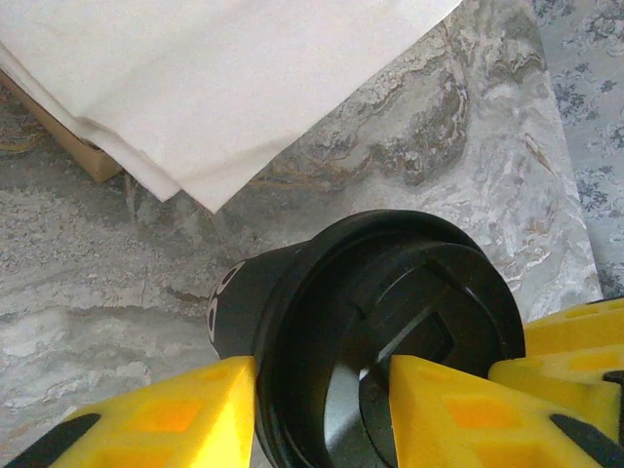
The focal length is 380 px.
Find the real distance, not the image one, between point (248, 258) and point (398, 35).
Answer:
Looks like 12.0 cm.
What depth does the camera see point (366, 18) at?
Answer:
Estimated at 15.7 cm.
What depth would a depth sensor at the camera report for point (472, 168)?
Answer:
That's 30.3 cm.
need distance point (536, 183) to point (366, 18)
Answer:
Roughly 26.5 cm.
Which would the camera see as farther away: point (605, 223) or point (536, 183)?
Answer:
Point (605, 223) is further.
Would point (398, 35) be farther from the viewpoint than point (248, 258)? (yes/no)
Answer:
no
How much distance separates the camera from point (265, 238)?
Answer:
It's 21.2 cm away.
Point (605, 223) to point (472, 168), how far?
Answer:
~26.6 cm
